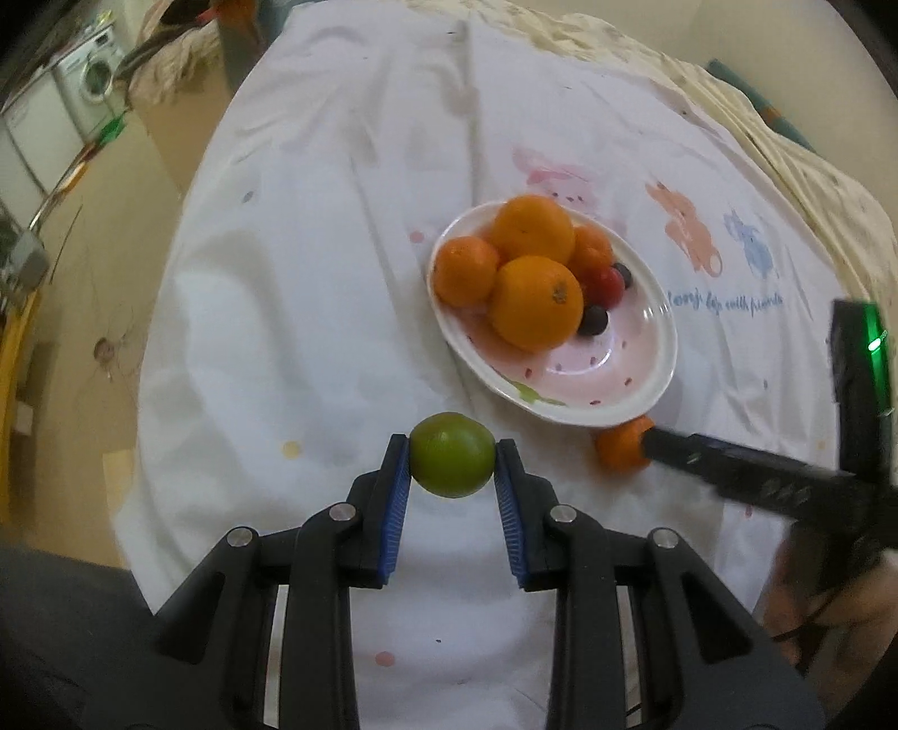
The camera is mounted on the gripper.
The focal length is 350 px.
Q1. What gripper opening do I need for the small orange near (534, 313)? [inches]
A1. 2.3 inches

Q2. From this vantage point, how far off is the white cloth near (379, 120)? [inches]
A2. 11.2 inches

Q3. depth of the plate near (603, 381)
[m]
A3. 0.233 meters

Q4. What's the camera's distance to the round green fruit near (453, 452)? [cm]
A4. 11.3 centimeters

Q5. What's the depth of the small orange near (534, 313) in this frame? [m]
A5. 0.195 meters

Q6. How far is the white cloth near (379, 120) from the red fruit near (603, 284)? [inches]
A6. 10.5 inches

